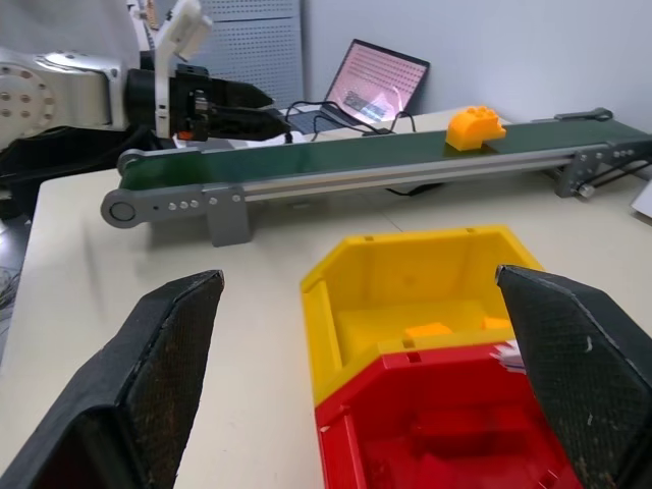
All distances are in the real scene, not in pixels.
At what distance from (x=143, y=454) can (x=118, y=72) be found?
0.348m

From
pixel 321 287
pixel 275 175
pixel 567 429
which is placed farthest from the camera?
pixel 275 175

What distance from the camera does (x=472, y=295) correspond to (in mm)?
357

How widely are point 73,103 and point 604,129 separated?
0.642 m

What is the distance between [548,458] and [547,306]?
220mm

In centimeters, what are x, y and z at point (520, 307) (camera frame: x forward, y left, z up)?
(9.3, -4.7, -1.4)

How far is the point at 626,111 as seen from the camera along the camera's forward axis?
1.944ft

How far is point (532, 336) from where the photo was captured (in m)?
0.087

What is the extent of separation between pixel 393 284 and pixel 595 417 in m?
0.277

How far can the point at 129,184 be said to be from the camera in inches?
15.98

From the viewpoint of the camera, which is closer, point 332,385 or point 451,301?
point 332,385

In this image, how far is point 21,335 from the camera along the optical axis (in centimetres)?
34.4

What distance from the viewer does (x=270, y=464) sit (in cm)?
25.5

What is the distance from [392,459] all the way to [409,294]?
0.479 feet

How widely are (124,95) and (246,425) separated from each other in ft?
0.928

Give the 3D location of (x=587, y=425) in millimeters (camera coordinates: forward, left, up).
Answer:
(69, -47, -31)

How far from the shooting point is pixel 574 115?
0.591 metres

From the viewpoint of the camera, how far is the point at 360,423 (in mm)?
237

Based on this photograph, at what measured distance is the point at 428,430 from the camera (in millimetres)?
232

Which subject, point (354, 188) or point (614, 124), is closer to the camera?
point (354, 188)

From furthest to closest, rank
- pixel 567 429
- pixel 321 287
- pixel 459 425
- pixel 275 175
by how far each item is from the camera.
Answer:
pixel 275 175, pixel 321 287, pixel 459 425, pixel 567 429

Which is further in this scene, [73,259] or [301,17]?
[301,17]

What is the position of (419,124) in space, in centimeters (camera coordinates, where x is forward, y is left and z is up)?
(76.5, -19.3, 23.1)
